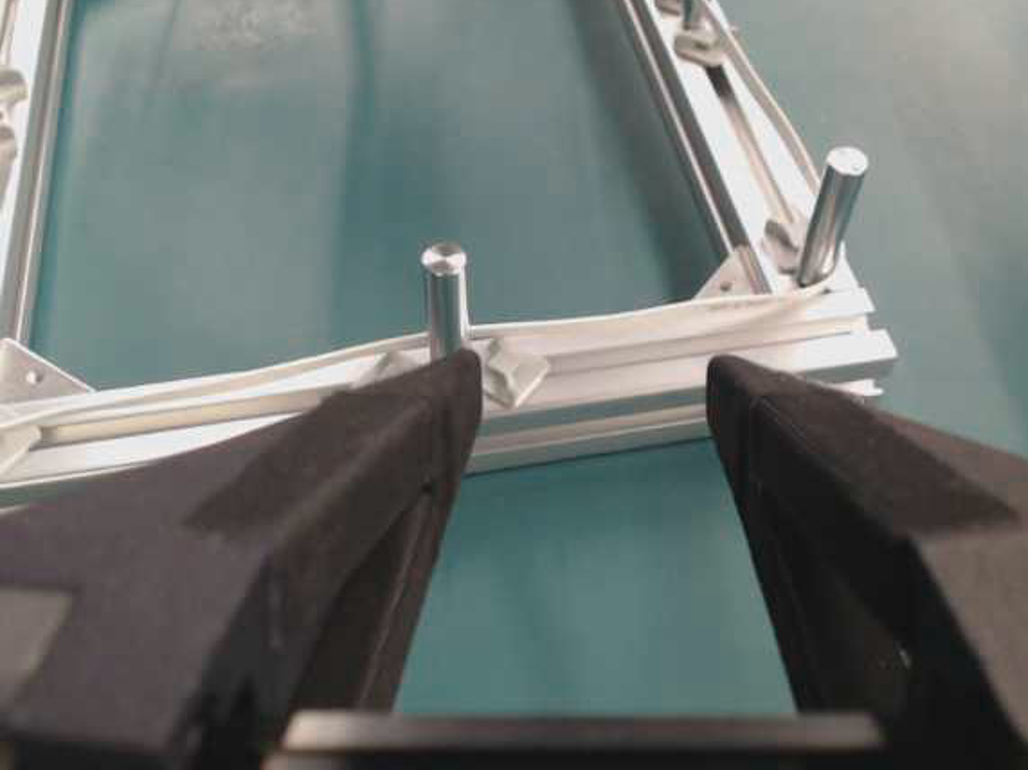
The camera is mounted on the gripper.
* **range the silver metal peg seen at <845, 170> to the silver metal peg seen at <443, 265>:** 12.3 centimetres
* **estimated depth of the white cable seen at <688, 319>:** 36.6 centimetres
